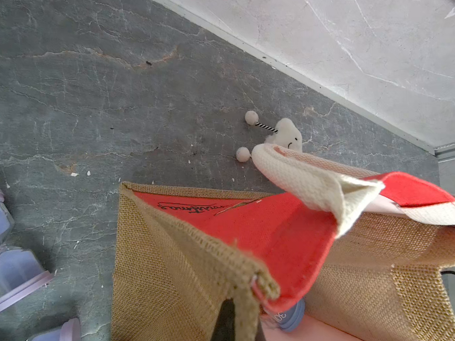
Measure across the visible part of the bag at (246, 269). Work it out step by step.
Physical span ≈ 29.3 cm
Opposite edges: (114, 270), (441, 269)
Span in pixels = √((441 − 114)² + (270 − 269)²) = 327 px
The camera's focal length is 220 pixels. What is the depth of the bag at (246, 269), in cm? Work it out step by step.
Depth = focal length × physical span / span in pixels = 220 × 29.3 / 327 = 19.7 cm
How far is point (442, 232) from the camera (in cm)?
16.2
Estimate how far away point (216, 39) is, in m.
0.38
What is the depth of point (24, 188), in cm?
24.1
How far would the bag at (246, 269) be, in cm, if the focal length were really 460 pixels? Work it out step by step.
Depth = focal length × physical span / span in pixels = 460 × 29.3 / 327 = 41.2 cm
